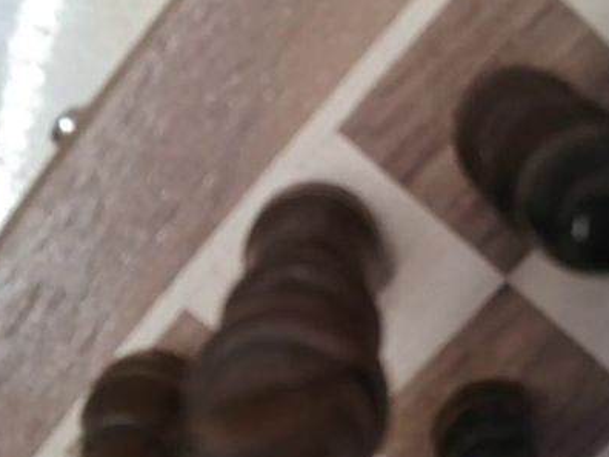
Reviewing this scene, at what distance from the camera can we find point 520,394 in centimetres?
10.4

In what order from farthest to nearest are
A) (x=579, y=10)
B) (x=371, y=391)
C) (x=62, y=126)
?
1. (x=62, y=126)
2. (x=579, y=10)
3. (x=371, y=391)

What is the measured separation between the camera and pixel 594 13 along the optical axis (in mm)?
91

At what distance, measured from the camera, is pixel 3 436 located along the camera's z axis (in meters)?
0.111

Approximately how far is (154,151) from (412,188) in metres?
0.033

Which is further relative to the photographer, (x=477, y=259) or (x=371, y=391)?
(x=477, y=259)

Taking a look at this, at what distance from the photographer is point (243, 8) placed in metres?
0.093

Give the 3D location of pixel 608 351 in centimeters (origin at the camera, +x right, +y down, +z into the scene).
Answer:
(4.2, 1.7, 10.3)

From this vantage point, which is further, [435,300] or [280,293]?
[435,300]

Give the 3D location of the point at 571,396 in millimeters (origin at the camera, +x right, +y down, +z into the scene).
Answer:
(37, 23, 105)

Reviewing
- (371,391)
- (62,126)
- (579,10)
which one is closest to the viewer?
(371,391)

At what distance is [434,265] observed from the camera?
3.96 inches

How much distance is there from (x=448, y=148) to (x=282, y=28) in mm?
25

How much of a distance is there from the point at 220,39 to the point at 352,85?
17 mm

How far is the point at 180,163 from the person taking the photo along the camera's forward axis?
0.324ft

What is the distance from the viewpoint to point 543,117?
0.222 ft

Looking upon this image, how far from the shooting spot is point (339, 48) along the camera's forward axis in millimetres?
94

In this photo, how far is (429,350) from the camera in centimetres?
10.4

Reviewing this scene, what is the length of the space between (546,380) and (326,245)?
42 mm

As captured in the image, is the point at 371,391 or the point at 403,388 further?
the point at 403,388

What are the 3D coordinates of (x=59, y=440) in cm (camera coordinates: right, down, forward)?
(-3.6, 3.1, 11.0)
